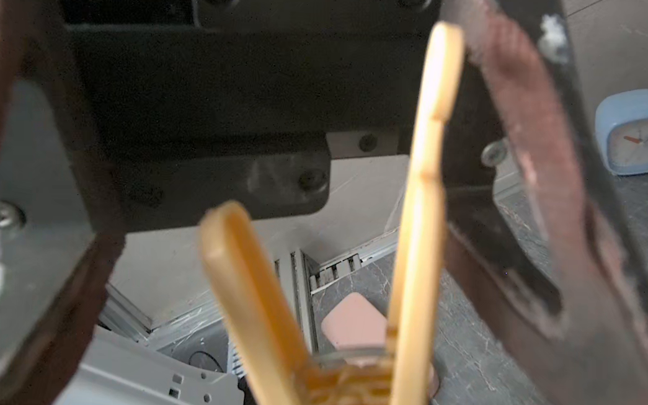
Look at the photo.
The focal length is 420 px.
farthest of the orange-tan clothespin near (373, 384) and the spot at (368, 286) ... the spot at (368, 286)
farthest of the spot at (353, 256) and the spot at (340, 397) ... the spot at (353, 256)
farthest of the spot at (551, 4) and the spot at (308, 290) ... the spot at (308, 290)
